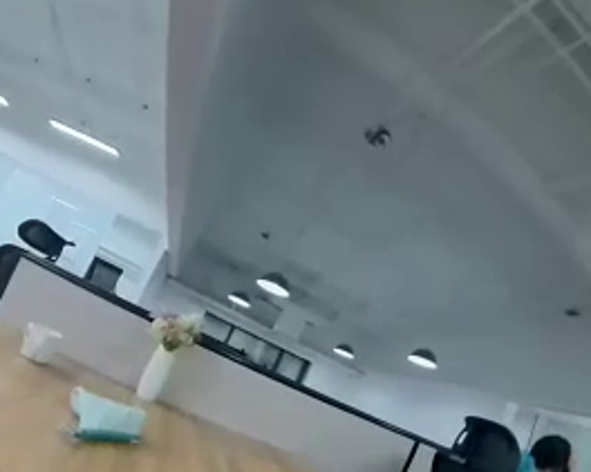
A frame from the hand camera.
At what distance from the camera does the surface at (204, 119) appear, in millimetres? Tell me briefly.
The distance from the camera to the surface at (204, 119) is 2219 mm.
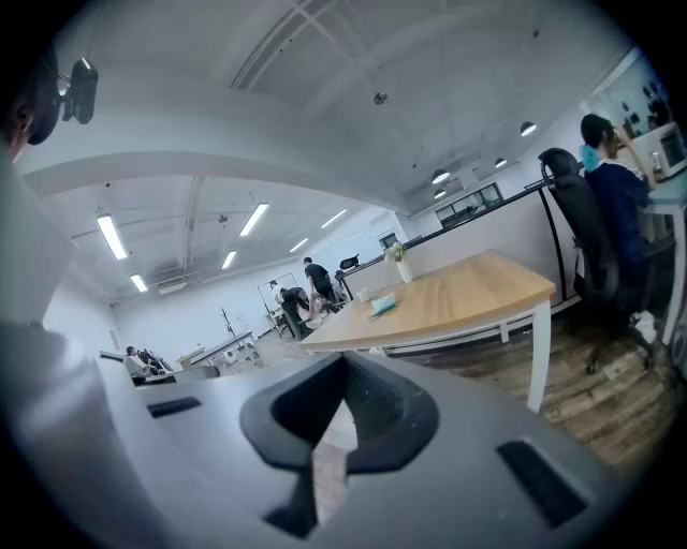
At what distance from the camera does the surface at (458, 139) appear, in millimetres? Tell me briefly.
The distance from the camera to the surface at (458, 139) is 3197 mm.
